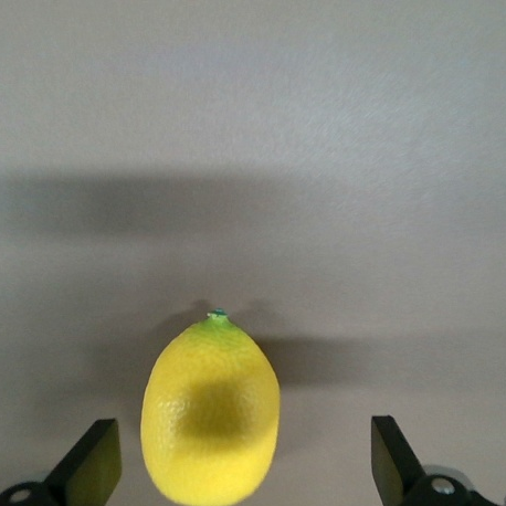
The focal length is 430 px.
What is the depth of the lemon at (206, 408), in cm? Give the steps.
Physical size ~ 5.4 cm
Edges: (143, 403), (279, 415)
Size in the image = sqrt((279 - 143)**2 + (415 - 403)**2) = 137 px
Depth = focal length * physical size / size in the image = 430 * 5.4 / 137 = 16.9 cm
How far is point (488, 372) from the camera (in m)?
0.220
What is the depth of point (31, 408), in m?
0.211
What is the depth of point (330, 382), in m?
0.216
